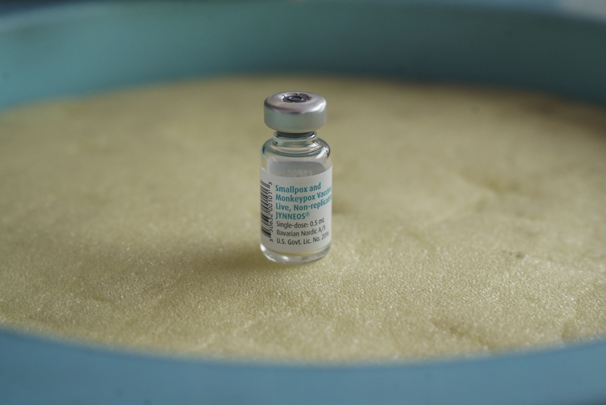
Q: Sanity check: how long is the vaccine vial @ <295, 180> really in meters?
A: 0.038 meters
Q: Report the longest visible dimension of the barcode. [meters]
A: 0.013 meters
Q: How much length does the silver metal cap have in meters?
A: 0.013 meters
